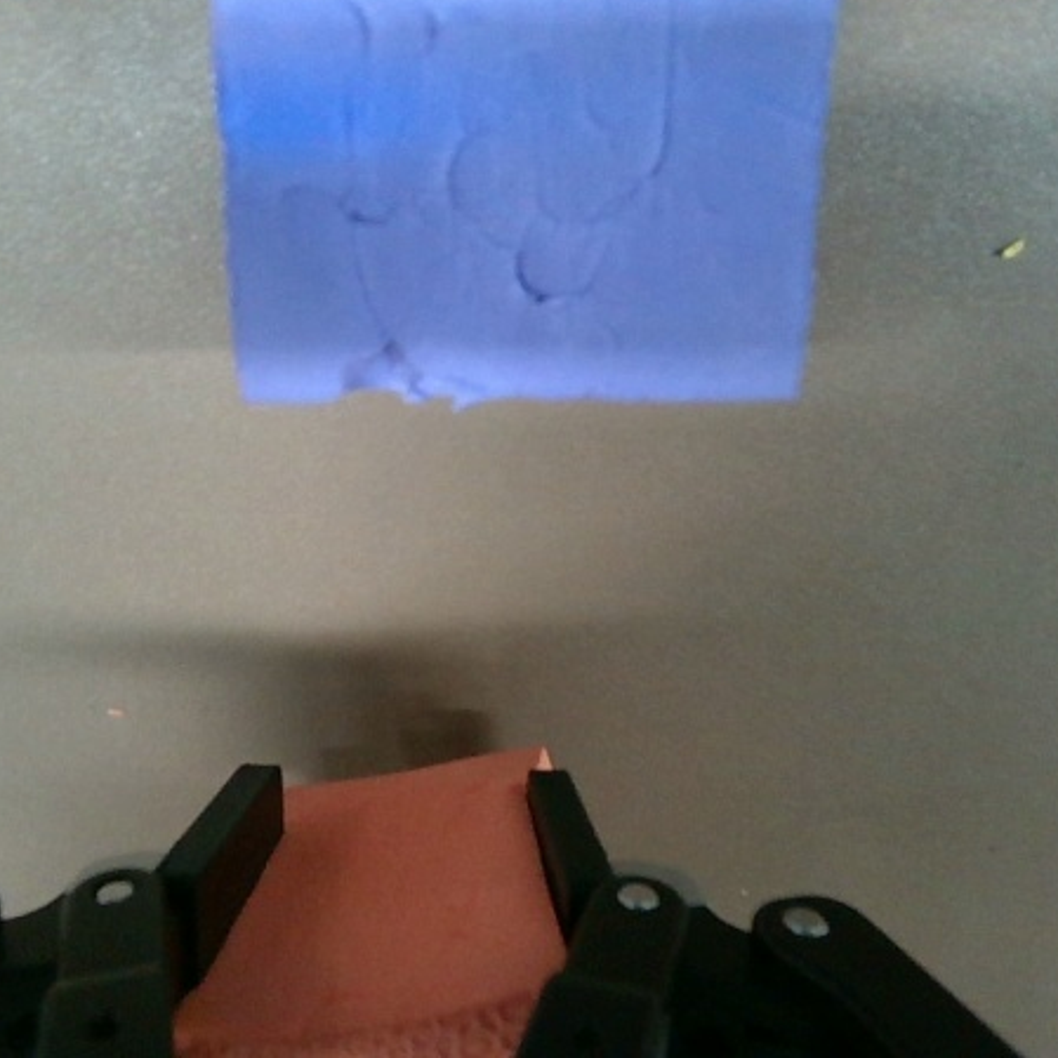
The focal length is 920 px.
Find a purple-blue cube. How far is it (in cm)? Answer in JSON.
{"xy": [526, 161], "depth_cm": 9.1}
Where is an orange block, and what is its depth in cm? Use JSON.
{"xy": [387, 898], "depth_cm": 13.8}
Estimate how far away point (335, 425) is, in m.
0.161
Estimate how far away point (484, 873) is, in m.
0.141
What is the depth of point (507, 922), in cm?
13.1
